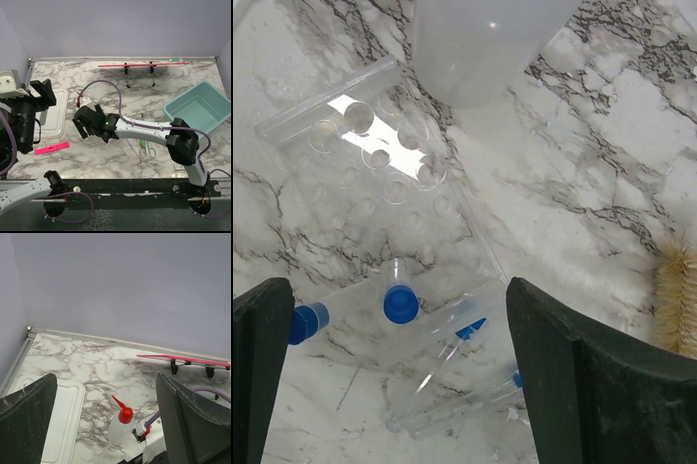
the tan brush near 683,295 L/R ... Right
